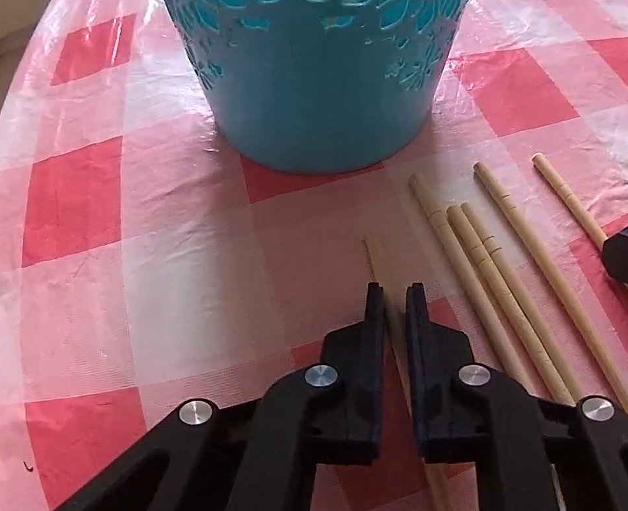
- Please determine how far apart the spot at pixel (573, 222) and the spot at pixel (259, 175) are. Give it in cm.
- approx 12.9 cm
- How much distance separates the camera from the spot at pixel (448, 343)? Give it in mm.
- It's 96 mm away.
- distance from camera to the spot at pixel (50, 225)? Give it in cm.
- Roughly 15.0 cm from the viewpoint.
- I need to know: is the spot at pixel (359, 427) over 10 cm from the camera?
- No
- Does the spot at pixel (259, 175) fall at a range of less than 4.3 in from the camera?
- No
